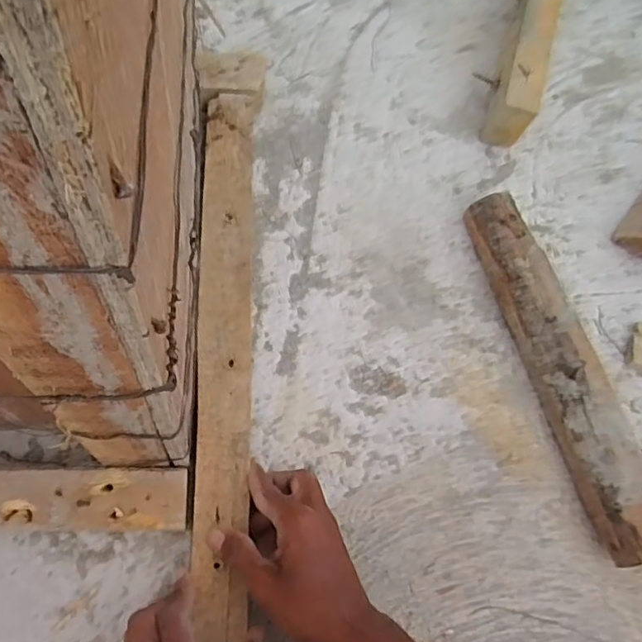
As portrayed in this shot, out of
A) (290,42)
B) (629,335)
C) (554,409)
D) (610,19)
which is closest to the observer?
(554,409)

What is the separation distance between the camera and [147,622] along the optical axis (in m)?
0.418

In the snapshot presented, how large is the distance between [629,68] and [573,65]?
66 mm

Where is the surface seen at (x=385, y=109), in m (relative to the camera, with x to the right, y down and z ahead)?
(0.068, -0.237, 0.715)

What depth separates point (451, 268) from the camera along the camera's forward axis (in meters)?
0.653

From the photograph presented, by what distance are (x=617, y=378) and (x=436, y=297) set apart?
0.632 ft

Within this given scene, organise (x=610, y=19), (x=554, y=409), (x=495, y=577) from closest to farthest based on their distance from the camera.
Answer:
(x=495, y=577), (x=554, y=409), (x=610, y=19)

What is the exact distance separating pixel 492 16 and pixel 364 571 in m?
0.660

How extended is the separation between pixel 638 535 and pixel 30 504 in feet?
1.679

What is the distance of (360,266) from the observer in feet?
2.083

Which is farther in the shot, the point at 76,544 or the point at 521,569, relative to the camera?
the point at 521,569

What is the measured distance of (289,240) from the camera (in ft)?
2.072

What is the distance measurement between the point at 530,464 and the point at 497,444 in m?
0.036

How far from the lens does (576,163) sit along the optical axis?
2.400 feet

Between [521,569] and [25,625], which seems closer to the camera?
[25,625]

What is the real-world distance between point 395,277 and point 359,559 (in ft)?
0.929

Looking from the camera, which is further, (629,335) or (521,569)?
(629,335)

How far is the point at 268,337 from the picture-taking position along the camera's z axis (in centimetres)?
58.8

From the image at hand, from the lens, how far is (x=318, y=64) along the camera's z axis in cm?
72.1

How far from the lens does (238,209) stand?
0.597 meters

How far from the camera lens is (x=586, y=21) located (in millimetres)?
812

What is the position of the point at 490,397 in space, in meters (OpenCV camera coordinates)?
(0.161, 0.077, 0.599)

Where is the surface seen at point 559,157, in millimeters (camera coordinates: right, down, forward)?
(263, -180, 730)
